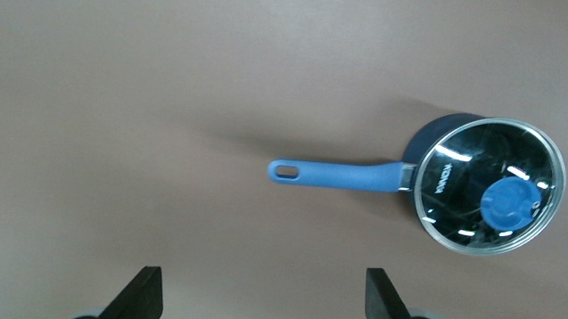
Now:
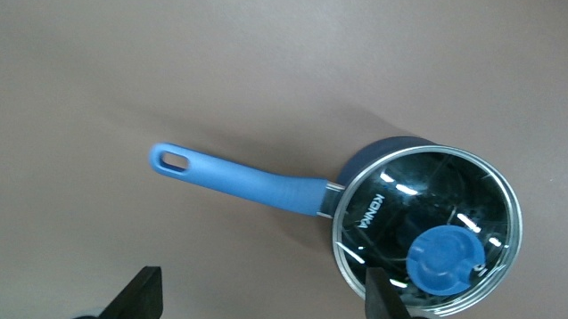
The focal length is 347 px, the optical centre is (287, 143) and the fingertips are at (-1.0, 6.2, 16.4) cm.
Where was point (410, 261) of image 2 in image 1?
[484, 209]
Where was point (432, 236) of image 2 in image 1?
[496, 188]
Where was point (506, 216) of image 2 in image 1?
[548, 162]
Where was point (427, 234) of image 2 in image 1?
[493, 187]
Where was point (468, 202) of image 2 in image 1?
[518, 157]
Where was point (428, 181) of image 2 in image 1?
[483, 147]
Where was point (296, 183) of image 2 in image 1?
[379, 169]
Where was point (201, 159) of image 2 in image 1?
[305, 165]
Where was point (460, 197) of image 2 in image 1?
[511, 154]
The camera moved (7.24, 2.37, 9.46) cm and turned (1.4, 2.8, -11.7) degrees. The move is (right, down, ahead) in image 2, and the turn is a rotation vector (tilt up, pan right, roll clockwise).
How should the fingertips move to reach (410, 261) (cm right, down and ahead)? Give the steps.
In image 1: (484, 209)
Lens distortion: small
With the camera's turn undone = (484, 209) rotated by (-1.4, -2.8, 11.7) degrees = (446, 252)
Parallax in x = 446 - 410 = 36 px
Pixels from centre = 446 - 287 = 159 px
Depth = (focal length * move right - pixels from centre * move ahead) / parallax = (347 * 7.24 - 159 * 9.46) / 36 = (2512.28 - 1504.14) / 36 = 1008.14 / 36 = 28.0 cm
Right of the camera = (x - centre x) * depth / focal length = (410 - 287) * 28.0 / 347 = 9.9 cm
Down from the camera = (y - centre y) * depth / focal length = (261 - 143) * 28.0 / 347 = 9.5 cm
Offset = (right, down, depth) - fingertips = (9.9, 9.5, 28.0) - (-1.0, 6.2, 16.4) = (10.9, 3.3, 11.6) cm
Between the fingers? no
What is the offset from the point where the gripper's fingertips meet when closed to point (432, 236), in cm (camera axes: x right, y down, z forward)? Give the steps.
In image 1: (496, 188)
Lens distortion: small, but the shift is too small to rely on once the turn is undone
Depth ~ 27.4 cm
Right of the camera = (x - centre x) * depth / focal length = (432 - 287) * 27.4 / 347 = 11.4 cm
Down from the camera = (y - centre y) * depth / focal length = (236 - 143) * 27.4 / 347 = 7.3 cm
Offset = (right, down, depth) - fingertips = (11.4, 7.3, 27.4) - (-1.0, 6.2, 16.4) = (12.4, 1.1, 11.0) cm
Between the fingers? no
